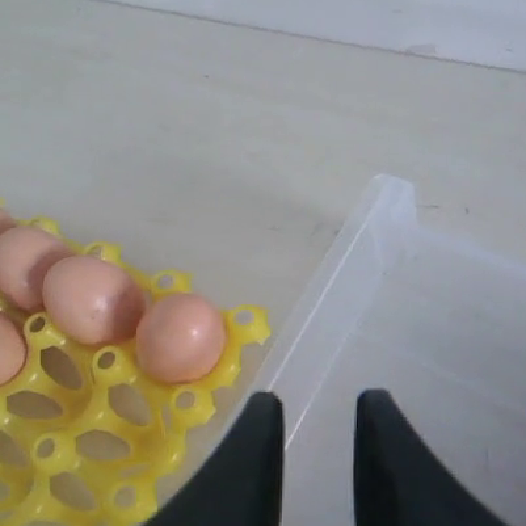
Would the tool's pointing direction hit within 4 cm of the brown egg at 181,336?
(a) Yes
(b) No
b
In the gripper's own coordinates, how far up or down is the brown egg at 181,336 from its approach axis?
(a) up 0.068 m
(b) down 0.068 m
b
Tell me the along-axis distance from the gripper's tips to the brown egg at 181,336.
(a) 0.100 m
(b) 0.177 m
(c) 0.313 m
b
